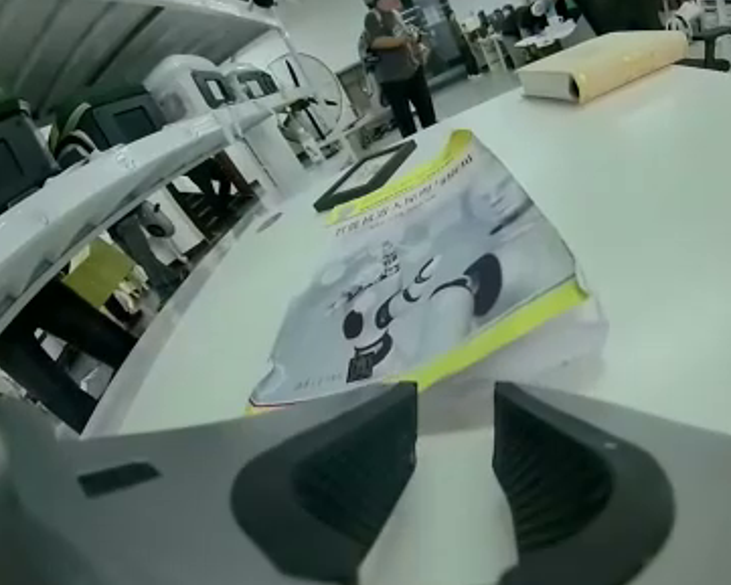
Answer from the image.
estimated depth of the book at pixel (418,276) - 18.7 centimetres
estimated depth of the spot at pixel (223,312) - 37.5 centimetres
estimated depth of the spot at pixel (531,114) - 30.6 centimetres
estimated depth of the spot at pixel (602,286) - 11.6 centimetres
estimated depth of the spot at pixel (379,280) - 20.9 centimetres
estimated depth of the spot at pixel (312,144) - 143.2 centimetres
dist the spot at pixel (602,286) to the spot at pixel (531,114) - 31.2 centimetres
